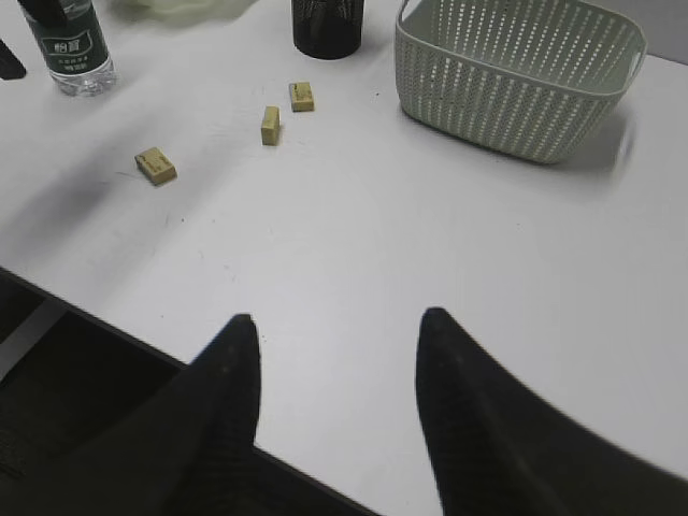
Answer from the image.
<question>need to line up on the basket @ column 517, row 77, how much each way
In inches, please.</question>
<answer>5.8 right and 0.6 up</answer>
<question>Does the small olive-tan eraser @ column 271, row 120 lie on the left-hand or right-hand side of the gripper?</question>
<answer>left</answer>
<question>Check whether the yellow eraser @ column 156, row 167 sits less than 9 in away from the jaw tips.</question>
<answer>No</answer>
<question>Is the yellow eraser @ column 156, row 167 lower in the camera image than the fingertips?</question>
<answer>No</answer>
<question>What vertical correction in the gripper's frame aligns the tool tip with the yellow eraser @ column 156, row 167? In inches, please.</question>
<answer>2.3 down</answer>
